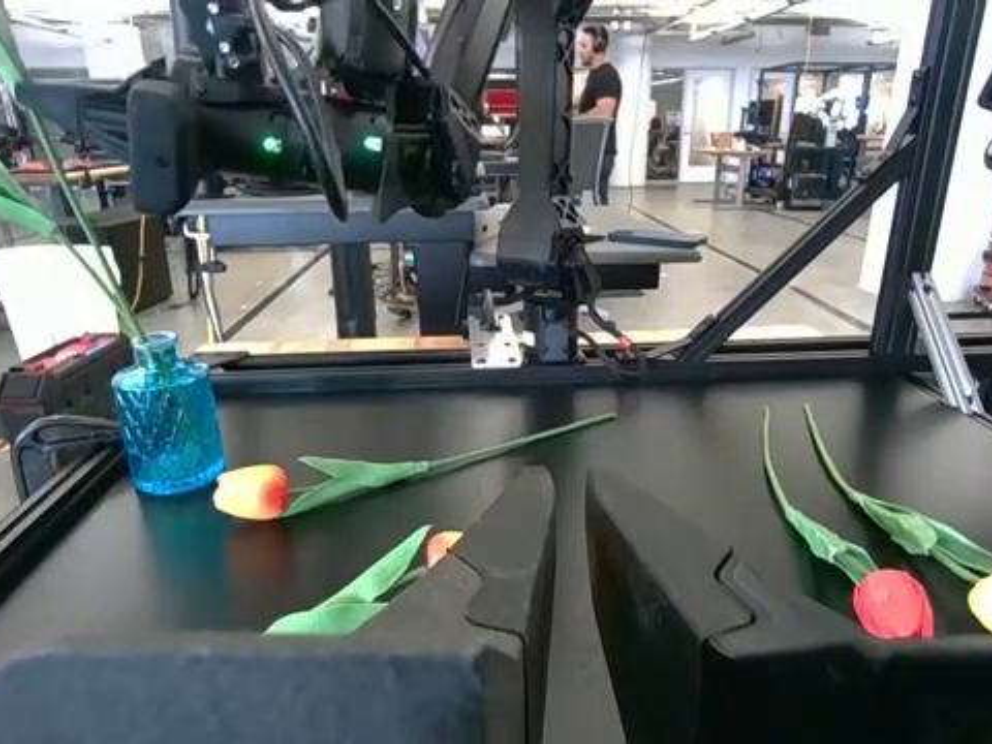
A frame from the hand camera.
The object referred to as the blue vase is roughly 111 mm long.
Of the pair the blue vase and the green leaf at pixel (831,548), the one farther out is the blue vase.
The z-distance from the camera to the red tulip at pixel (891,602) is 318 mm.
